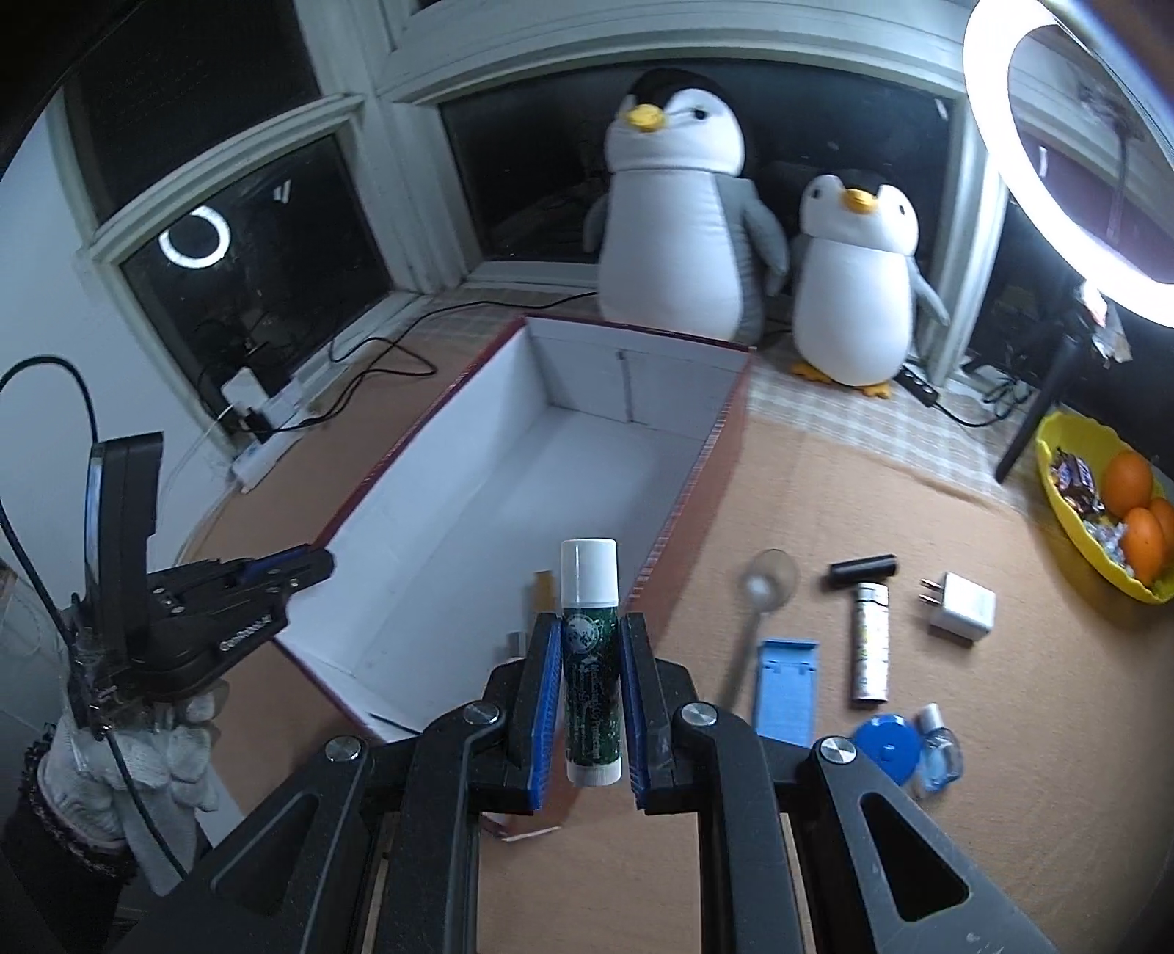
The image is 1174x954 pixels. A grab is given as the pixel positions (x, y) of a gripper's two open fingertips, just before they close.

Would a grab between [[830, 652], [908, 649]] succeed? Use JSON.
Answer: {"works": true}

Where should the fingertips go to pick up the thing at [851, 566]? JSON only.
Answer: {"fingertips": [[828, 648], [909, 643]]}

